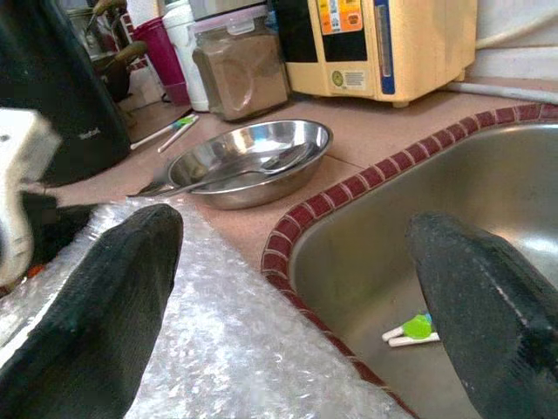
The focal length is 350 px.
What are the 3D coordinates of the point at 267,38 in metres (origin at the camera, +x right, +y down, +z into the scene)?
(-0.013, -0.227, 0.479)

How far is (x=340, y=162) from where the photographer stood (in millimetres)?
329

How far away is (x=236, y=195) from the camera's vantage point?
27.1 centimetres

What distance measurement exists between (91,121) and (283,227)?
0.341 m

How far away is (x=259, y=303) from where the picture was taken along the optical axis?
5.59 inches

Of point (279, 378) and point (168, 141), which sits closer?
point (279, 378)

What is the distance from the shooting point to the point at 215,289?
0.509ft

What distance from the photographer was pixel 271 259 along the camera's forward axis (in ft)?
0.761

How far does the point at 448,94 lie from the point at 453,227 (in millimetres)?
391

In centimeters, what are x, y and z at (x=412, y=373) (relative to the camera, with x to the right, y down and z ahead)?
(11.9, 14.7, 30.2)

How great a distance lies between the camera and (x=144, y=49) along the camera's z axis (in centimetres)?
59.3

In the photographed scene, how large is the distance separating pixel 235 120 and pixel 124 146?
16.4cm

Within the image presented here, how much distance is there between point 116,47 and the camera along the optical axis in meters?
0.641

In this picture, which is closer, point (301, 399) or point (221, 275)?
point (301, 399)

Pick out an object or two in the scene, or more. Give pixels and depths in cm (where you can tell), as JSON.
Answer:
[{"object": "small green-and-white utensil", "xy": [410, 330], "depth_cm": 33.3}, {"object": "spoon", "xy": [278, 169]}]

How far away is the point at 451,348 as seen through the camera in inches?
3.10

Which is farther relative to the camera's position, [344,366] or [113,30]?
[113,30]

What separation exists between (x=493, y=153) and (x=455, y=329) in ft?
1.069
